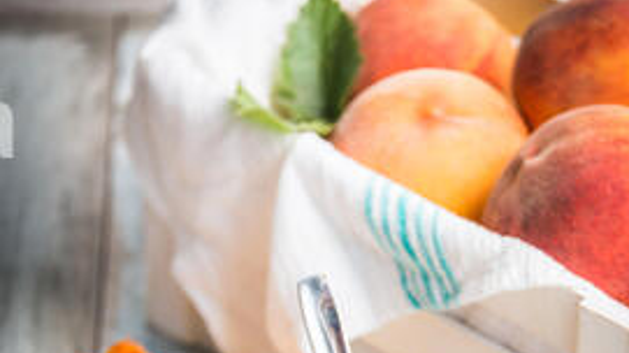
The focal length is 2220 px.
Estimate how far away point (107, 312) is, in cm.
90.5
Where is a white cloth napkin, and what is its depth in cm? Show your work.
Location: (284, 191)
Edges: (145, 52), (405, 312)
Span in the image = sqrt((405 - 145)^2 + (312 - 52)^2) = 368 px
True span ≈ 13.7 cm
Depth = focal length * true span / span in the image = 2220 * 13.7 / 368 = 82.6 cm
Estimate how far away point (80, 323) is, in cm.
89.7
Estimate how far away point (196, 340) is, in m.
0.888
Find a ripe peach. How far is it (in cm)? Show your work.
Location: (435, 135)
Edges: (342, 117), (514, 152)
Span in the image = sqrt((514 - 342)^2 + (152 - 117)^2) = 176 px
True span ≈ 6.2 cm
Depth = focal length * true span / span in the image = 2220 * 6.2 / 176 = 78.2 cm
